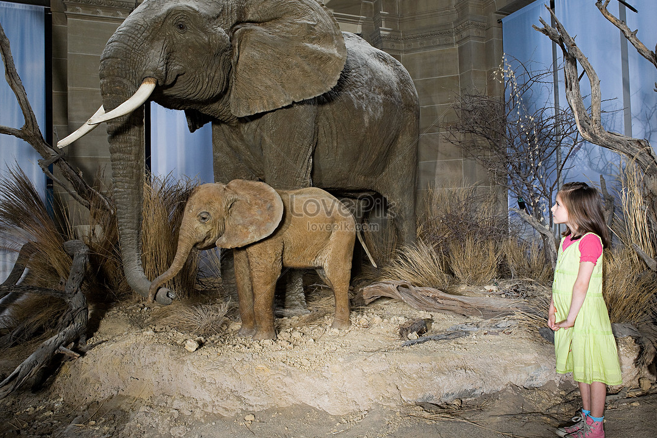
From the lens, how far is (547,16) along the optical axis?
6.24 metres

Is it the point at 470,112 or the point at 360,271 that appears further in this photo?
the point at 470,112

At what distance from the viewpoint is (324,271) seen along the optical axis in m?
2.93

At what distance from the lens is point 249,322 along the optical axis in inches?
115

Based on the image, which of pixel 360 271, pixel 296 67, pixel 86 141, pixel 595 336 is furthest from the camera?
pixel 86 141

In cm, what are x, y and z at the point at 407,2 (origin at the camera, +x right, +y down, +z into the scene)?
(117, -321, 729)

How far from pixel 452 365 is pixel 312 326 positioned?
0.92 m

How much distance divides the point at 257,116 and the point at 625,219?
8.83 feet

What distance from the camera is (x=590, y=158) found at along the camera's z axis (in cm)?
562

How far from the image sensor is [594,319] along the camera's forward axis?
2.23 meters

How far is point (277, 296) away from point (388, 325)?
856mm

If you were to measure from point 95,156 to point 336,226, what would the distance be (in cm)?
409

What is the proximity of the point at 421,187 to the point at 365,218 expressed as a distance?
7.00 feet

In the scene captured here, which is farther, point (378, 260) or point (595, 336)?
point (378, 260)

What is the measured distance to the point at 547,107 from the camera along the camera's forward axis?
5408 mm

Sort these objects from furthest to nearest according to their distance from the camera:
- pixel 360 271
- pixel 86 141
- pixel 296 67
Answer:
pixel 86 141 > pixel 360 271 > pixel 296 67

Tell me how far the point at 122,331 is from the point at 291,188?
146 cm

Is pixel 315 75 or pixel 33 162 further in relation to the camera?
pixel 33 162

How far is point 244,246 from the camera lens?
2.67 meters

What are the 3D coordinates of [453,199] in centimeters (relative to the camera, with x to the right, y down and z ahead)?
(148, -23, 579)

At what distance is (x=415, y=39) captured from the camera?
7210 millimetres

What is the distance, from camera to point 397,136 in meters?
4.45

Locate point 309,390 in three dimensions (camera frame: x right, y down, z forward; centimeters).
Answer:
(-9, 84, 244)
